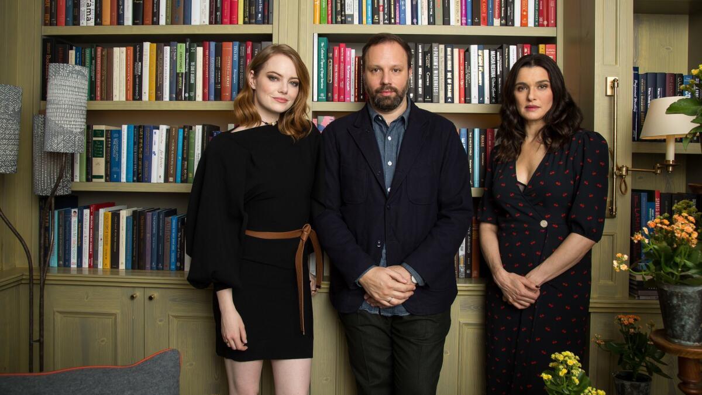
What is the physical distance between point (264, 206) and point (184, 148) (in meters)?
0.74

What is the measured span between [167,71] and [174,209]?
65 cm

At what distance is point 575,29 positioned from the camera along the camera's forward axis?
7.06 feet

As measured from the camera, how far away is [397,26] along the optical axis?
2168mm

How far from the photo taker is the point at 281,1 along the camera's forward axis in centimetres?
218

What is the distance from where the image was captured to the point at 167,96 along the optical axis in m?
2.26

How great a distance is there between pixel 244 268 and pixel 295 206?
0.28 metres

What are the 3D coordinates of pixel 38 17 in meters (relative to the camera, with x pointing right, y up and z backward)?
(-1.44, 0.83, -2.27)

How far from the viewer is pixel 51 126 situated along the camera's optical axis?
1.96 m

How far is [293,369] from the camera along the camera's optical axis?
1.75 m

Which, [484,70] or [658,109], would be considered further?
[484,70]

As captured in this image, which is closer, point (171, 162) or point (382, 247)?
point (382, 247)

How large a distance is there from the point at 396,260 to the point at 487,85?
95 cm

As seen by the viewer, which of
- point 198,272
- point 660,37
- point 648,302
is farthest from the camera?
point 660,37

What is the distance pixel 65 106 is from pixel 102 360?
1.10 m

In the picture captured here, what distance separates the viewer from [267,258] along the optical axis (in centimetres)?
174

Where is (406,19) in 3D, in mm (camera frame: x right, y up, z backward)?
(249, 793, -2199)

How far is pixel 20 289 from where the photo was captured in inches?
87.8

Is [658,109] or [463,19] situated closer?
[658,109]

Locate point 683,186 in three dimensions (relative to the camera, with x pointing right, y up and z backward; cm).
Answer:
(162, 6, -241)

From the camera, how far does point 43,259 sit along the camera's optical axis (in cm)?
211

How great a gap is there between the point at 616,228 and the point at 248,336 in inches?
60.1

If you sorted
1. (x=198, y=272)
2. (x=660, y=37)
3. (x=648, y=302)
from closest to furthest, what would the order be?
(x=198, y=272), (x=648, y=302), (x=660, y=37)
